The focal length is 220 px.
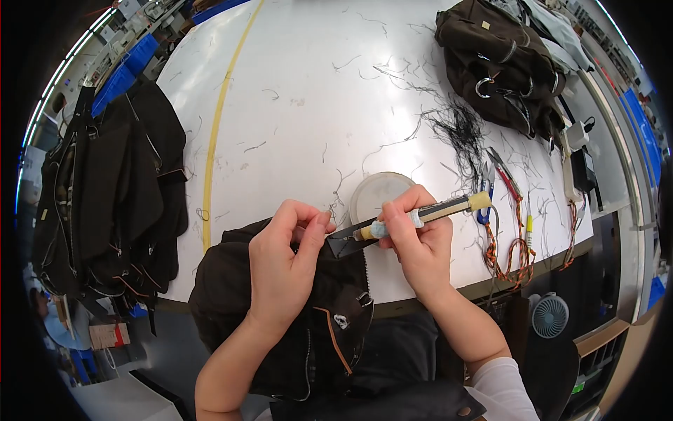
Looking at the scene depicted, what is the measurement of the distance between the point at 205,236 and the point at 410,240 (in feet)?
1.038

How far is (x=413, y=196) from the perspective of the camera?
181mm

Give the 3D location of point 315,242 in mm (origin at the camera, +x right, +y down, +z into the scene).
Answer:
(-27, 28, 186)

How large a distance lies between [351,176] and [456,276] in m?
0.203

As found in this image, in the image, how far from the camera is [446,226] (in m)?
0.176

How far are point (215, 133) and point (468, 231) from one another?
0.463 metres

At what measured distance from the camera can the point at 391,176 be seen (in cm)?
25.7

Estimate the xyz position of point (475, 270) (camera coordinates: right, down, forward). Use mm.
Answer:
(183, 86, 259)

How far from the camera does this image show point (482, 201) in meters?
0.154

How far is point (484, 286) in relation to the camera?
10.05 inches

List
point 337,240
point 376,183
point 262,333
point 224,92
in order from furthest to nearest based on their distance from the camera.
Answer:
1. point 224,92
2. point 376,183
3. point 337,240
4. point 262,333

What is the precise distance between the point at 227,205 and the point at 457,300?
1.136 ft

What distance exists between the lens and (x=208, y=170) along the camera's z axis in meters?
0.323

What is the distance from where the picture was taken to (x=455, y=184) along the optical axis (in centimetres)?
28.8

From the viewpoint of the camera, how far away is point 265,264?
0.531 feet

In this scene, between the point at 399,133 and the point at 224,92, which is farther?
the point at 224,92

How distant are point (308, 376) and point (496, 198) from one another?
1.233ft

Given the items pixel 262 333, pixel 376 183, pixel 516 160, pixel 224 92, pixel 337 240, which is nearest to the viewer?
pixel 262 333

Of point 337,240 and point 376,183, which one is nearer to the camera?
point 337,240

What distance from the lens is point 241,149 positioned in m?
0.323

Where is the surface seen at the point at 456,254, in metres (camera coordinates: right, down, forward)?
(0.150, 0.060, 0.266)

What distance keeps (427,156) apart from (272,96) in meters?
0.285
